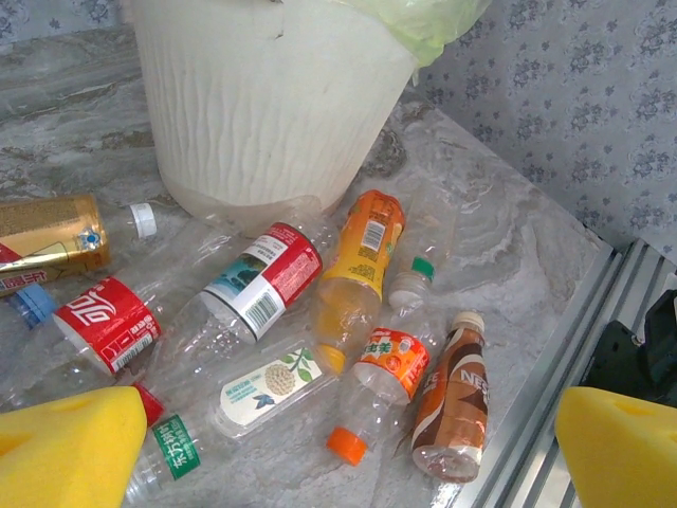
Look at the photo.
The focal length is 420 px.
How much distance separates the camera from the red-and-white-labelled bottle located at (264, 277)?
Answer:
0.341 m
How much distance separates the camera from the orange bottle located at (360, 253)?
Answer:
0.398 m
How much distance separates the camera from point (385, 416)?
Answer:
0.337 m
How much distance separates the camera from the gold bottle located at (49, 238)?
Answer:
0.316 m
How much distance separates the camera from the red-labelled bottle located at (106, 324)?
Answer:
0.292 m
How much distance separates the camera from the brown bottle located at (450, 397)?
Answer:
0.348 m
